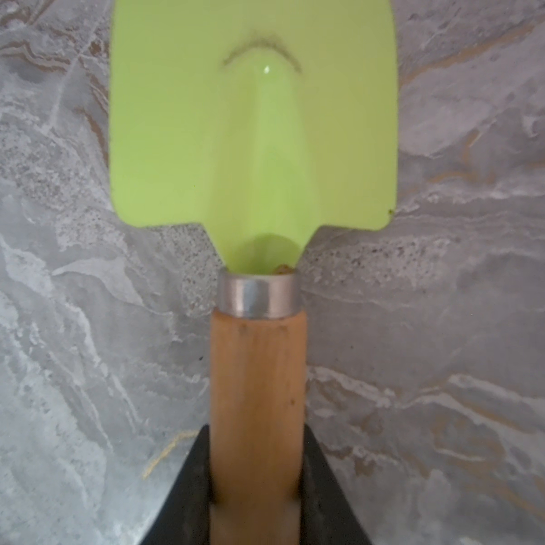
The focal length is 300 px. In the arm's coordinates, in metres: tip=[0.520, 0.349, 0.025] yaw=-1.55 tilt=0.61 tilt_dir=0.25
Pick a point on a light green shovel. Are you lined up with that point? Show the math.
Light green shovel: at (254, 141)
Going straight down, the gripper lands at: (260, 442)
Offset right in the picture ≈ 0.004 m
Offset up in the picture ≈ 0.074 m
Picture right, in the arm's axes = (cos(yaw), sin(yaw)) = (cos(-1.55), sin(-1.55)) = (0.021, -1.000)
Picture up, in the arm's axes = (-sin(yaw), cos(yaw)) = (1.000, 0.021)
Move = offset right × picture right + offset up × picture up = 0.004 × (0.021, -1.000) + 0.074 × (1.000, 0.021) = (0.074, -0.002) m
New position = tip + move = (0.520, 0.349) + (0.074, -0.002) = (0.594, 0.347) m
Length of the move = √(0.074² + (-0.002)²) = 0.074 m
Lined up (within 0.02 m)? 0.074 ≥ 0.02, so no
